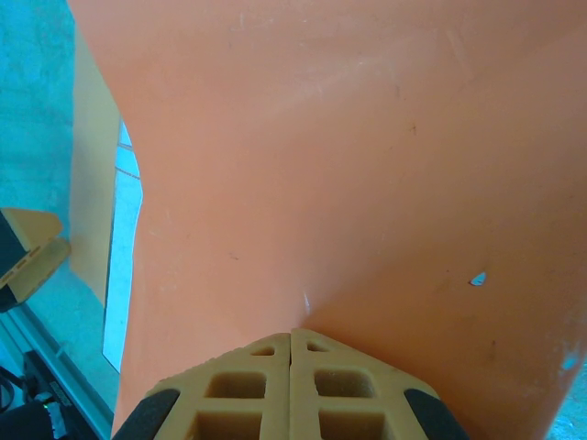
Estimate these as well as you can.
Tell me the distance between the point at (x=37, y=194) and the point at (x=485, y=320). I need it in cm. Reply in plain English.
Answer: In the real scene, the point at (x=37, y=194) and the point at (x=485, y=320) are separated by 45.6 centimeters, point to point.
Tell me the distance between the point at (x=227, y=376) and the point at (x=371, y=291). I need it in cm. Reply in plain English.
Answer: In the real scene, the point at (x=227, y=376) and the point at (x=371, y=291) are separated by 3.5 centimeters, point to point.
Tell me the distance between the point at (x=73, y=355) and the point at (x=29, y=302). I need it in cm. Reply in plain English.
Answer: In the real scene, the point at (x=73, y=355) and the point at (x=29, y=302) are separated by 12.9 centimeters, point to point.
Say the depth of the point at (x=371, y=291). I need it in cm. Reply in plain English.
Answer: From the lens, the point at (x=371, y=291) is about 8.1 centimeters away.
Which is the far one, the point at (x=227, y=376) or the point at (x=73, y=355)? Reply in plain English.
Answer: Checking the point at (x=227, y=376) against the point at (x=73, y=355), the farther from the camera turns out to be the point at (x=73, y=355).
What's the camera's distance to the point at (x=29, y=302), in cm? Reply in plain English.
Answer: The point at (x=29, y=302) lies at roughly 44.0 centimeters from the camera.
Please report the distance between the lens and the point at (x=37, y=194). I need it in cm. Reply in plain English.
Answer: The camera is separated from the point at (x=37, y=194) by 39.4 centimeters.
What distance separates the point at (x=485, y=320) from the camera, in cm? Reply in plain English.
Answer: The depth at the point at (x=485, y=320) is 7.0 centimeters.
